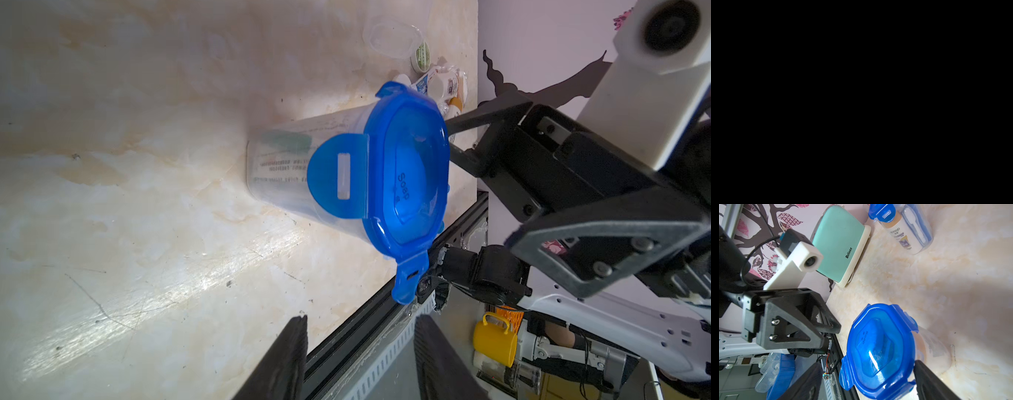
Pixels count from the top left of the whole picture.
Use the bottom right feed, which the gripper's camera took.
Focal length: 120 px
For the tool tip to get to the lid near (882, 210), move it 25 mm right, 132 mm up and 189 mm forward.
